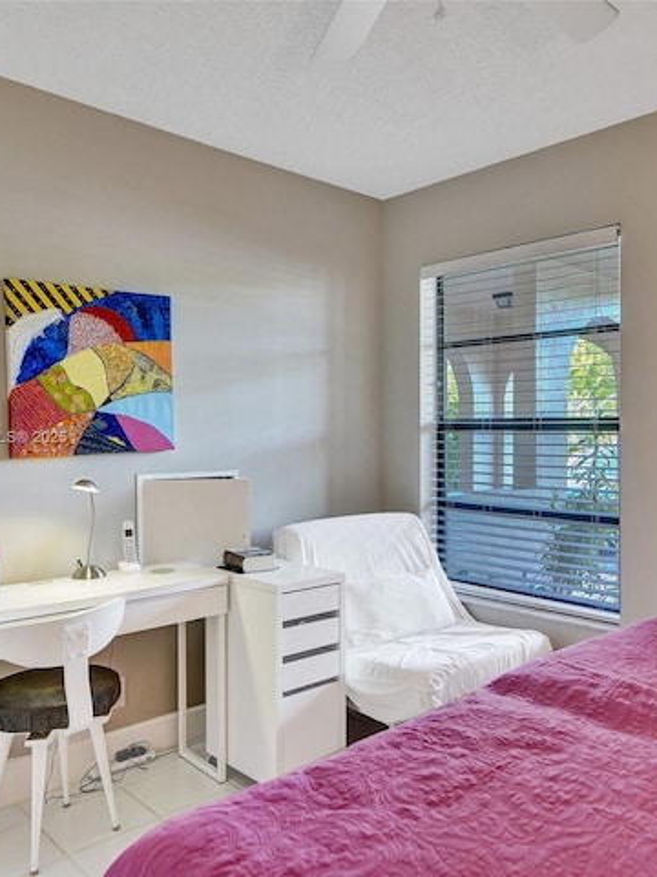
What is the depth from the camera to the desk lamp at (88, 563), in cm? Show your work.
Opposite edges: (88, 479), (88, 581)
Actual span parallel to the image plane: about 39.3 cm
Span in the image = 581 - 479 = 102 px
Focal length: about 700 px
Distance = focal length * actual span / span in the image = 700 * 39.3 / 102 = 269.7 cm
